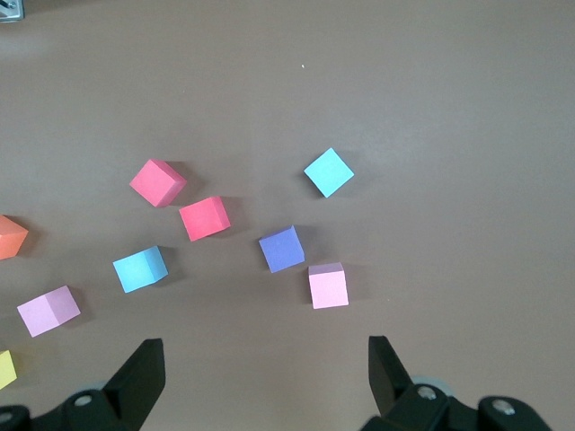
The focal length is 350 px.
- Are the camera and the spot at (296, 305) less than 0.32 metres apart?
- no
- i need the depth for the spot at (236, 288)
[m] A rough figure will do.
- approximately 0.66 metres
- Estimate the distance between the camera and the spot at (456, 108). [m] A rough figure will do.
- approximately 0.60 metres
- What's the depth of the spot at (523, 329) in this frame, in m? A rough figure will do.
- approximately 0.63 metres
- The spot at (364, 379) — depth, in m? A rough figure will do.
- approximately 0.66 metres
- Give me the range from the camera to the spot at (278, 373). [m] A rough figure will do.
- approximately 0.68 metres
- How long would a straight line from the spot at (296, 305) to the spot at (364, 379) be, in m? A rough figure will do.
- approximately 0.19 metres
